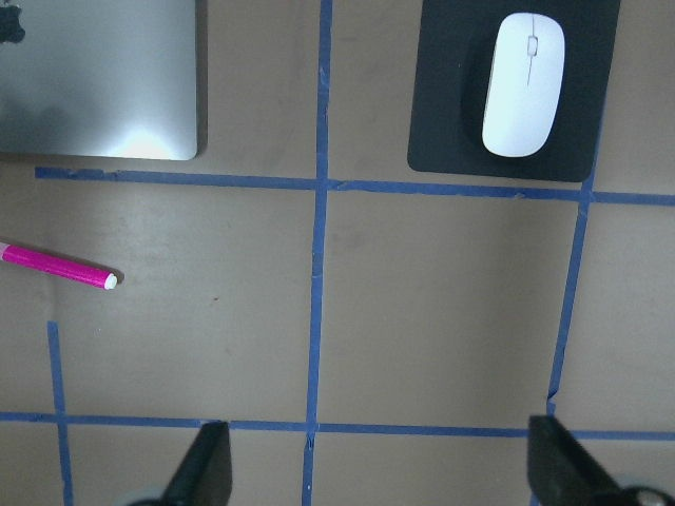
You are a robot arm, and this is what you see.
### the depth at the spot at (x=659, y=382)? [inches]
About 19.3 in from the camera.

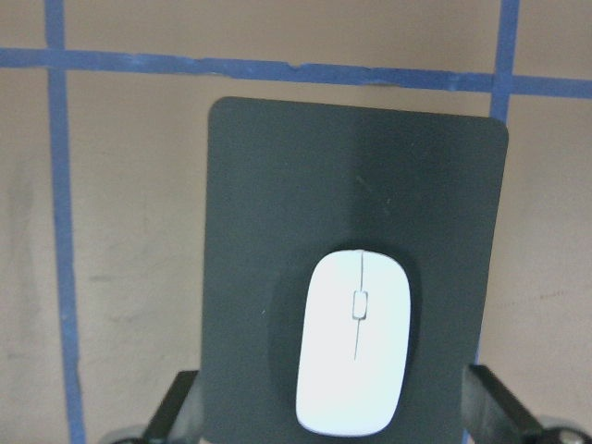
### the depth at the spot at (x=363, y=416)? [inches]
About 9.5 in from the camera.

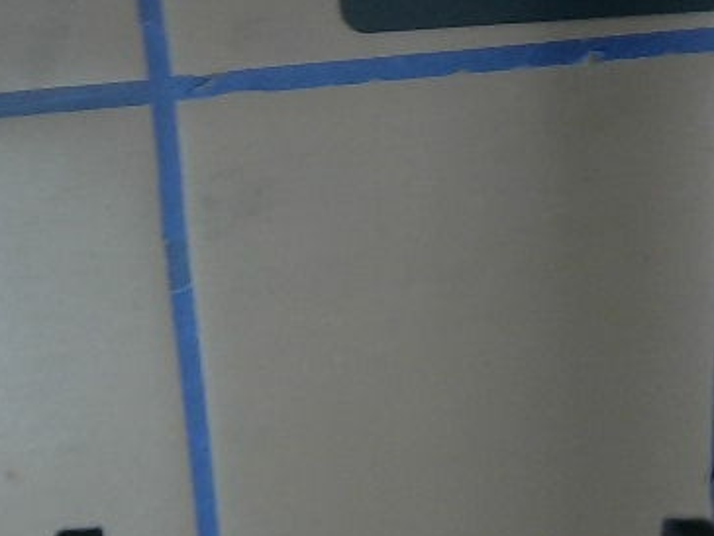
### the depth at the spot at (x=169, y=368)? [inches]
About 15.7 in from the camera.

